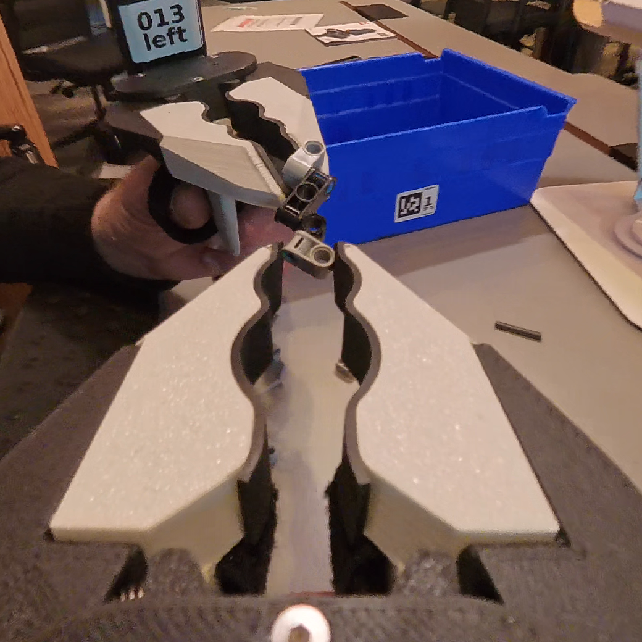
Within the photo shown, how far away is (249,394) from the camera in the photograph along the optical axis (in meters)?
0.09

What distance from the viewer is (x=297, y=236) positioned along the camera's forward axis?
5.66 inches

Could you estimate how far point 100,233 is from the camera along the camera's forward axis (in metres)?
0.31

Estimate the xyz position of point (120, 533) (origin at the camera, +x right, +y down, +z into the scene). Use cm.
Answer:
(-2.5, 2.6, 6.4)

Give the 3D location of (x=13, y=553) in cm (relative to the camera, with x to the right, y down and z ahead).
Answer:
(-3.7, 2.8, 6.1)

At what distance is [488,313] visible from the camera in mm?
375

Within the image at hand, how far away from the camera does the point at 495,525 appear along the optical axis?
6.6 cm

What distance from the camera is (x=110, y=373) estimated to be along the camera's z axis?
0.09 meters

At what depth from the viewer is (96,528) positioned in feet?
0.21

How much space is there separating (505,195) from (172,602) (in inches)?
18.96

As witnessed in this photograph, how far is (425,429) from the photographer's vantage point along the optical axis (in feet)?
0.26

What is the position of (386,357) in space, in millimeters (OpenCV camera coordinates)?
(12, 6, 92)

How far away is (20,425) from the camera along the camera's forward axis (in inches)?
11.16
